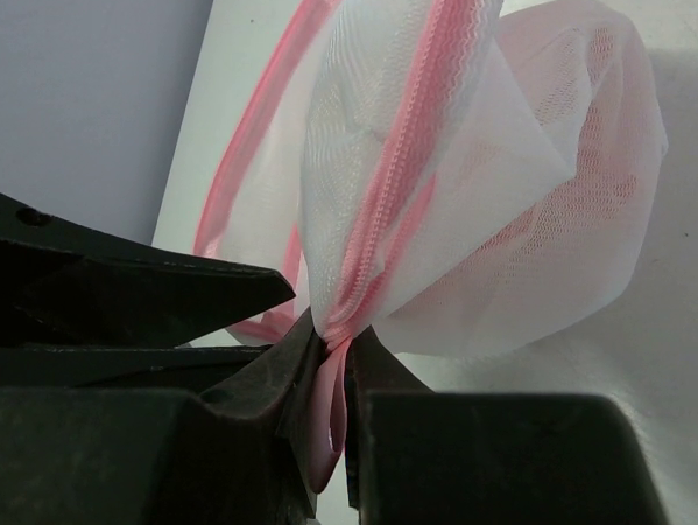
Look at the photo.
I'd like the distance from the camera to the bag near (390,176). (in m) 0.103 metres.
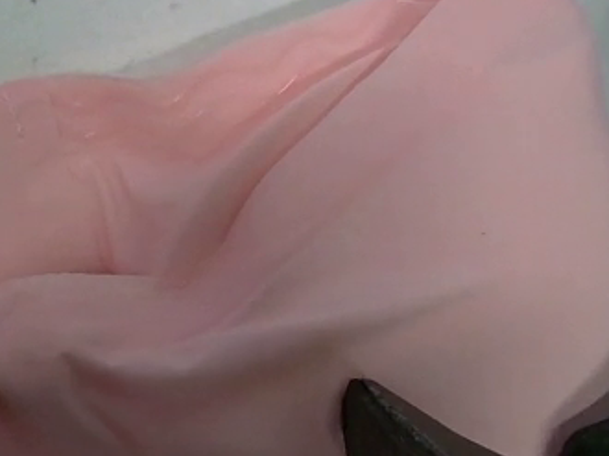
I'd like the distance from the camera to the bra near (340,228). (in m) 0.154 metres.
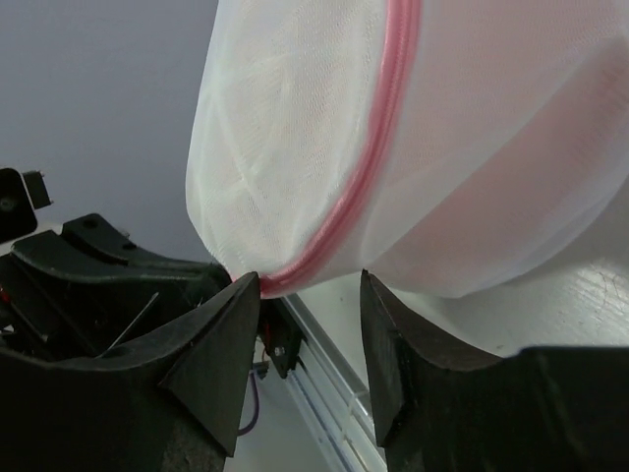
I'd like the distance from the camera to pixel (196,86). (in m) 0.633 metres.
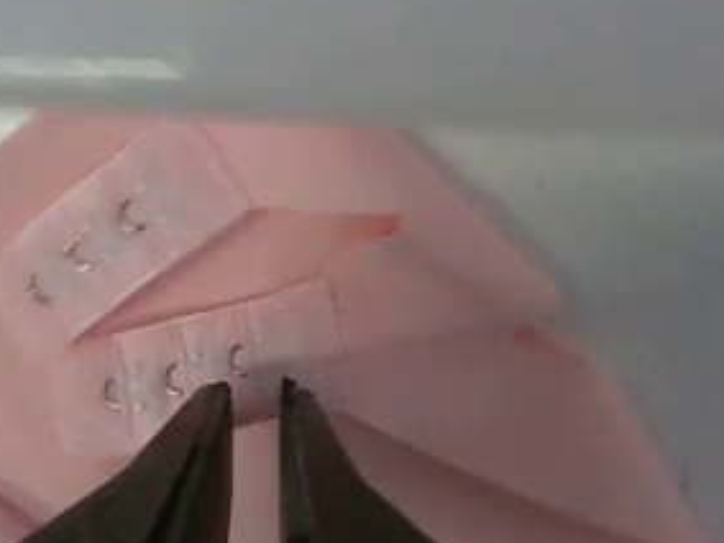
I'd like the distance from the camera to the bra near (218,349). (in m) 0.154 metres.
